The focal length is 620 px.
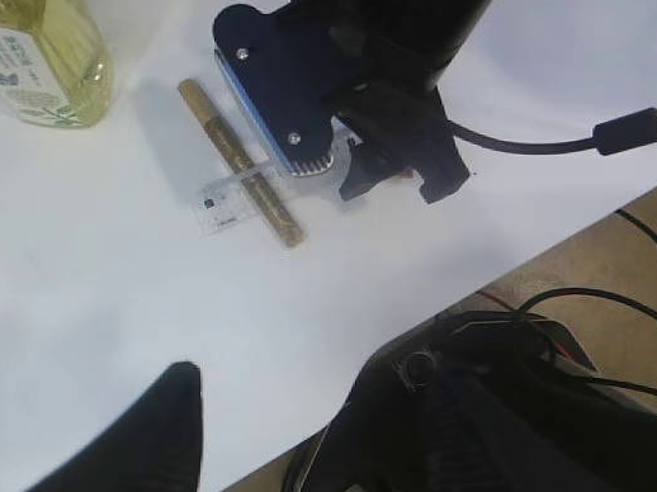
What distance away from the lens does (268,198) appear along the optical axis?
0.40 metres

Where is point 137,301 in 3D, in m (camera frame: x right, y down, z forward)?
(-0.118, 0.034, 0.383)

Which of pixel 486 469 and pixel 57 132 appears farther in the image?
pixel 57 132

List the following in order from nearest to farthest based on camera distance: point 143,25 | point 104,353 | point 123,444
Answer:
point 123,444, point 104,353, point 143,25

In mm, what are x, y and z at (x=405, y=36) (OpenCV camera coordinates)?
(30, -82, 246)

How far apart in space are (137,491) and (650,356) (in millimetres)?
1363

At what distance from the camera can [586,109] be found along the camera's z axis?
17.44 inches

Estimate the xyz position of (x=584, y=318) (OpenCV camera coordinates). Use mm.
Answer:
(501, 143, 1260)

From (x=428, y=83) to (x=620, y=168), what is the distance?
23.0cm

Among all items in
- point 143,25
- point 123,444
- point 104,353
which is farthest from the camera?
point 143,25

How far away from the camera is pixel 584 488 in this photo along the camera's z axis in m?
0.08

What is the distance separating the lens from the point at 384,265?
406mm

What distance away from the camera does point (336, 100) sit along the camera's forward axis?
267 millimetres

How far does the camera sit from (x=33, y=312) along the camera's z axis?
37.4 centimetres

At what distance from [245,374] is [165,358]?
50 mm

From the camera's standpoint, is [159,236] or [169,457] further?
[159,236]

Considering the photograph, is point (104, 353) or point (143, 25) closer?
point (104, 353)

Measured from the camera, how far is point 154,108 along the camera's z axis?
0.41 m

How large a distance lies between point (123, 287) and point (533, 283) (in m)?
1.01

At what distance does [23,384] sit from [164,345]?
8.4cm

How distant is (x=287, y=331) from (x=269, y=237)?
0.200ft

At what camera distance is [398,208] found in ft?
1.36

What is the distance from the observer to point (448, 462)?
10.4 cm
